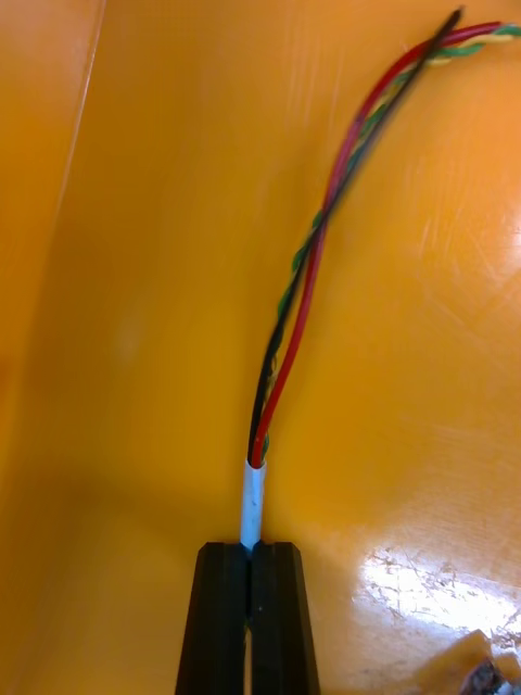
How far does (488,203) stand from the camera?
0.081 m

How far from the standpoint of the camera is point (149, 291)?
0.088m

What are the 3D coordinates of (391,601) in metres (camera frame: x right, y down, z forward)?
(0.034, 0.061, 0.102)

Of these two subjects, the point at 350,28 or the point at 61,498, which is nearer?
the point at 350,28

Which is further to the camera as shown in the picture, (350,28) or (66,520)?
(66,520)

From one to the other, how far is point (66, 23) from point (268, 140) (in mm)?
39

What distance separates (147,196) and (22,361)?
4.4 cm

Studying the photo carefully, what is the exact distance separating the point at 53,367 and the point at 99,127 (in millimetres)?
50

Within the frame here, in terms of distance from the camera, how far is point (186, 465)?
0.096m

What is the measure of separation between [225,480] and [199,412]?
17mm

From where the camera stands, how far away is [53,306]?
0.089m

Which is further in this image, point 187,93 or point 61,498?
point 61,498

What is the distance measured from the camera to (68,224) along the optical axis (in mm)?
85

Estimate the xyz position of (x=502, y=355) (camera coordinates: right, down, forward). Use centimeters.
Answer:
(5.2, 0.2, 8.8)

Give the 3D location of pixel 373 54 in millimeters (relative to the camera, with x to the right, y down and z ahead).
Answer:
(22, -52, 76)

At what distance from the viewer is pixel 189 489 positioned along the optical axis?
0.320 feet

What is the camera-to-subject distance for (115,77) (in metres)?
0.079

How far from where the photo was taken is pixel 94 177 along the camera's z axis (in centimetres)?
8.3

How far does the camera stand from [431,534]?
0.320 ft
